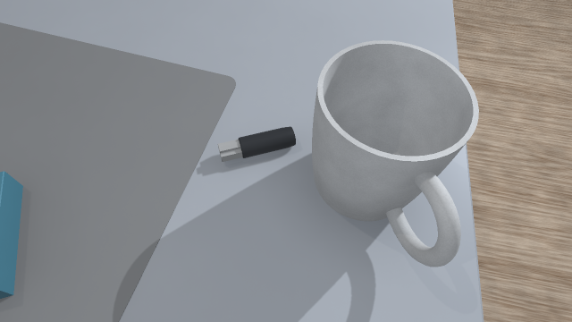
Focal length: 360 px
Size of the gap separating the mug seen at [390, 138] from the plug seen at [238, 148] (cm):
1.6
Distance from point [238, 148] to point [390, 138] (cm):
10.9
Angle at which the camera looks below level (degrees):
58
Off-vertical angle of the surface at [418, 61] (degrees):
0
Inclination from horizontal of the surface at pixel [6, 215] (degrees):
90
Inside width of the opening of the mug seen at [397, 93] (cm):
7.6
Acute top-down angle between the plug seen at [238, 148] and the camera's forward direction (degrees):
70
